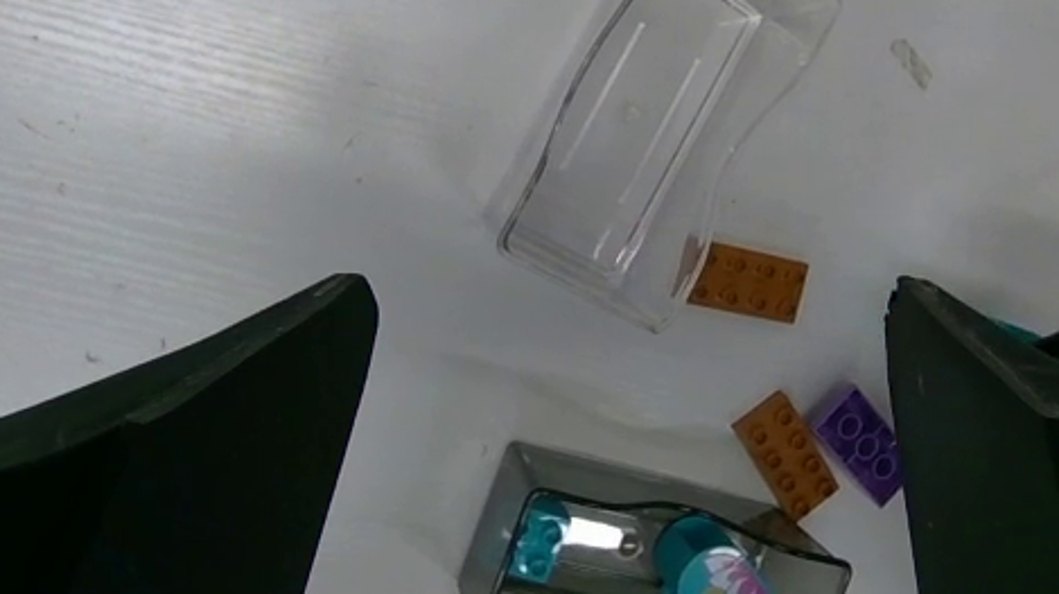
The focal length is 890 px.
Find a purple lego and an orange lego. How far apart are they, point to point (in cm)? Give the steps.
Purple lego: at (847, 423), depth ≈ 44.8 cm
Orange lego: at (775, 434), depth ≈ 44.4 cm
Difference in the image plane ≈ 3.8 cm
Depth difference = 44.8 - 44.4 = 0.4 cm
Distance = sqrt(difference in the image plane^2 + depth difference^2) = sqrt(3.8^2 + 0.4^2) = 3.8 cm
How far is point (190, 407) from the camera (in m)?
0.094
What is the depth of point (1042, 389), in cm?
9.3
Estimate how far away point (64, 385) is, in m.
0.348
